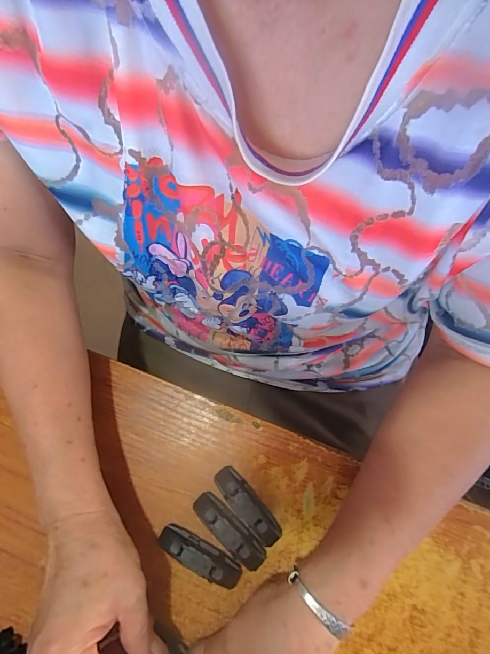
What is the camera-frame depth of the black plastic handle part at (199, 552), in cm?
29.8
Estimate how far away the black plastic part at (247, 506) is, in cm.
30.9
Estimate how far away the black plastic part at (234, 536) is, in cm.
30.3
